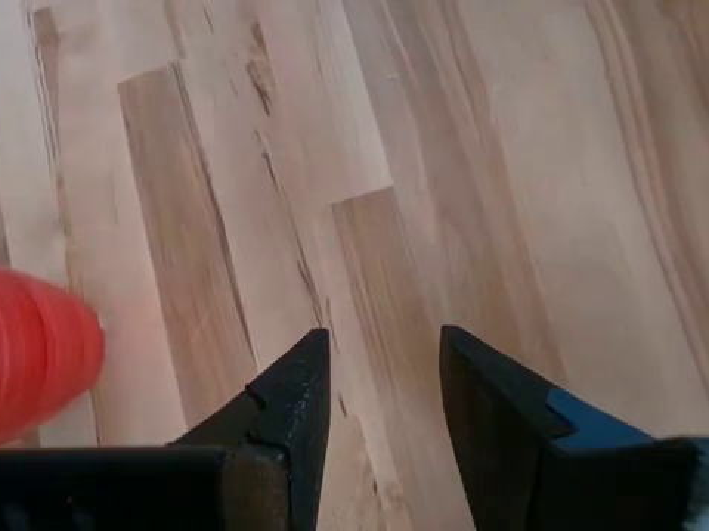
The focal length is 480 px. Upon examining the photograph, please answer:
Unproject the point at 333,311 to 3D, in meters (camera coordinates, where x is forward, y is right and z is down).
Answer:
(0.230, -0.010, 0.022)

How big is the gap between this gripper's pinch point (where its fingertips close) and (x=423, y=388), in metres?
0.12

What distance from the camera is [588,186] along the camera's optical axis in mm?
214

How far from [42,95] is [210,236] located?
0.14 metres

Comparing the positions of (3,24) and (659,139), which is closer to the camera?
(659,139)

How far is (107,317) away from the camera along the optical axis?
0.25 meters

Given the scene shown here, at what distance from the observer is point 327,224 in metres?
0.23

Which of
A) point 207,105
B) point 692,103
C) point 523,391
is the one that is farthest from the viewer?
point 207,105

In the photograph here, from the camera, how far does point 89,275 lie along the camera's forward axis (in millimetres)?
255

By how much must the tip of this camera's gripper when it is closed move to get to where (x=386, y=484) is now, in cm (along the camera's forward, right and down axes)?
(11.0, 0.7, 8.2)

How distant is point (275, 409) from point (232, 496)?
30mm

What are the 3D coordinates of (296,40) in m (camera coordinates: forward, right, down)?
(0.244, -0.030, -0.115)

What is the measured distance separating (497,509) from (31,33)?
340mm

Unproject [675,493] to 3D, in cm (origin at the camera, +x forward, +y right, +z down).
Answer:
(4.1, 2.7, 1.9)

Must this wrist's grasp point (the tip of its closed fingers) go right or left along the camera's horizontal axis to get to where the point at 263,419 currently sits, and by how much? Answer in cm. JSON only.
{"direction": "left", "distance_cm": 2.0}

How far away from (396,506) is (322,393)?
6.29 inches

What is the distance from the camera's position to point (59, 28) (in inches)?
10.68

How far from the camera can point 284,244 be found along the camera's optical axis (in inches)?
9.33

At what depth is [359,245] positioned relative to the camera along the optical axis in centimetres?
23.0

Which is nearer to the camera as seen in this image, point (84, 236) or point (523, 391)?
point (523, 391)

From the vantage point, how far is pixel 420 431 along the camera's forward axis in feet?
0.72

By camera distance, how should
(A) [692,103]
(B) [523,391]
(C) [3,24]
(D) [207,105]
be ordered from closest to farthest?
(B) [523,391]
(A) [692,103]
(D) [207,105]
(C) [3,24]

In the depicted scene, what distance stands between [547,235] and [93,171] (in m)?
0.24

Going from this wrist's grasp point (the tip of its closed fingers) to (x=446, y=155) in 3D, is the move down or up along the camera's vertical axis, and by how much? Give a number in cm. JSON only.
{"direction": "up", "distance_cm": 7.0}

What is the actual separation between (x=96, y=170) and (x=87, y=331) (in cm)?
9.0

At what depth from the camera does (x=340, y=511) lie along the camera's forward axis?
22.2cm

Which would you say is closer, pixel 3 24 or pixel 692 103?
pixel 692 103
